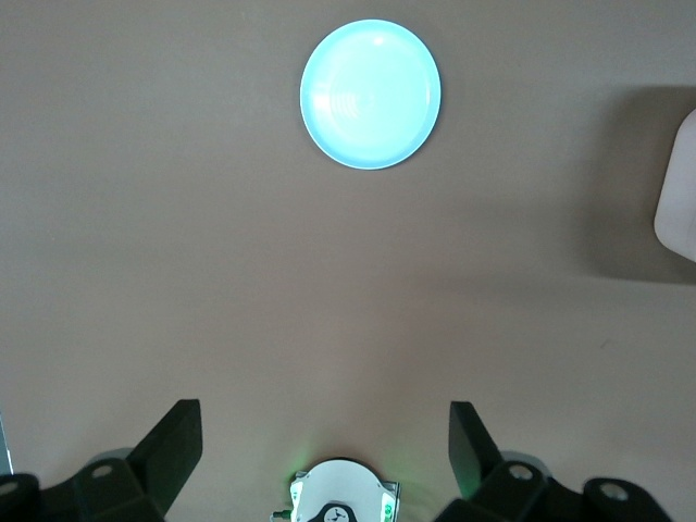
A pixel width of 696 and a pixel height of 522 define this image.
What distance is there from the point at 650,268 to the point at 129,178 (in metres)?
0.77

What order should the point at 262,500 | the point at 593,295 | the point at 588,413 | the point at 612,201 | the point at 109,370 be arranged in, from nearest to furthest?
the point at 612,201 → the point at 593,295 → the point at 588,413 → the point at 109,370 → the point at 262,500

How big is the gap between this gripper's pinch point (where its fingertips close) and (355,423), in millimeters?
590

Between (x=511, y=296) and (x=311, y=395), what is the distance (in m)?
0.36

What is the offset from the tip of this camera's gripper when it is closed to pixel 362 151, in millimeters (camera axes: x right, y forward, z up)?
(26, 421, 220)

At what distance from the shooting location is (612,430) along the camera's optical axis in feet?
2.20

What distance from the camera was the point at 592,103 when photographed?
54.3 centimetres

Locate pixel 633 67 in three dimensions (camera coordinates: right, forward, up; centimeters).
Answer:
(35.6, 52.7, 25.0)

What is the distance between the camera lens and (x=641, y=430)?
66.6 centimetres

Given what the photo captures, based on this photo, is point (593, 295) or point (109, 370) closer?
point (593, 295)

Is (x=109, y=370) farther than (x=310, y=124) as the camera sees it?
Yes

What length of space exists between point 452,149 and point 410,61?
5.01 inches

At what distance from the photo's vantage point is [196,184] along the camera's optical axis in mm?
627

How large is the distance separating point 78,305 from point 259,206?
14.45 inches

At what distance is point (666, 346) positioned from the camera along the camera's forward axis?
0.62 metres

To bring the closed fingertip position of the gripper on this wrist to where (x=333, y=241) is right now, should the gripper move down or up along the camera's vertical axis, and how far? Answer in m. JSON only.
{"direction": "up", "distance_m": 0.098}

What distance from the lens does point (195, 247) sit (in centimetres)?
65.5

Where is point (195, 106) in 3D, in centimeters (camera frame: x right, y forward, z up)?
(-22.2, 59.5, 22.7)

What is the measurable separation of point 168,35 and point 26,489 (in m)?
0.63

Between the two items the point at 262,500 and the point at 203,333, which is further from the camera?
the point at 262,500

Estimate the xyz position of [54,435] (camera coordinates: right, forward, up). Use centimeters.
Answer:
(-56.1, 79.0, -32.2)

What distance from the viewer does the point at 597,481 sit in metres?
0.10

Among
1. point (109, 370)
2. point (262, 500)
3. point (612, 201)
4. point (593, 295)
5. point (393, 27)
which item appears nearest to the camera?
point (393, 27)

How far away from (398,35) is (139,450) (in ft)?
1.82

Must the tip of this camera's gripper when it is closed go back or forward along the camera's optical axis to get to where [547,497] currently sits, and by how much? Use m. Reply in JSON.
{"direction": "back", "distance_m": 0.066}

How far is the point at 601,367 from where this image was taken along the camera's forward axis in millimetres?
643

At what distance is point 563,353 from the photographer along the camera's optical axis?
0.64 metres
